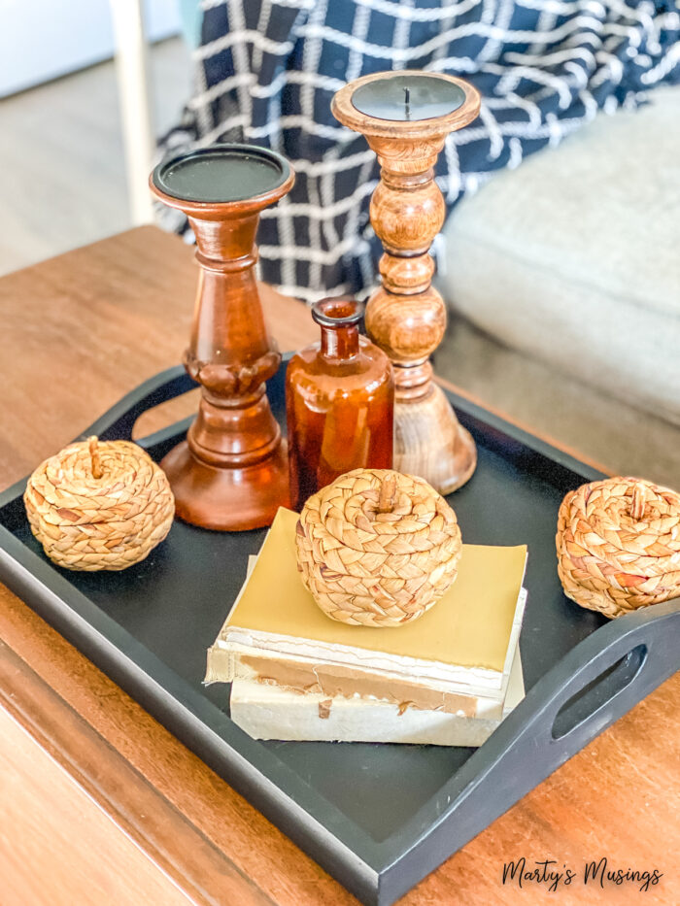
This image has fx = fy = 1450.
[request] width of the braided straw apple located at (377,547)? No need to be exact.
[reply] 98 millimetres
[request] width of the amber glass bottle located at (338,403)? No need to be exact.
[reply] 74 millimetres
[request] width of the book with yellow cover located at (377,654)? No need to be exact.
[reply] 126 millimetres
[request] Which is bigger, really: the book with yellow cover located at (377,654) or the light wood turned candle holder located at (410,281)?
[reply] the light wood turned candle holder
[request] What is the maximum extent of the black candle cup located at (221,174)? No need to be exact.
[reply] 95 millimetres
